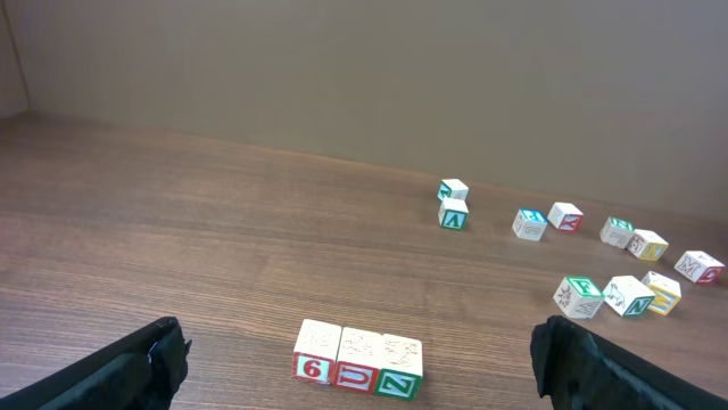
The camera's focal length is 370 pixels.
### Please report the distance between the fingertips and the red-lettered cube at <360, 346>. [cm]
18.1 centimetres

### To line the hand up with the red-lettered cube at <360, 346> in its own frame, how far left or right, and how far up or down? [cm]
left 0.3 centimetres / down 13.4 centimetres

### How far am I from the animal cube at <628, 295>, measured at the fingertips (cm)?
39.6 centimetres

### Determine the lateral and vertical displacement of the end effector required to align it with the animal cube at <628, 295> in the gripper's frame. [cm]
right 27.2 centimetres / down 17.7 centimetres

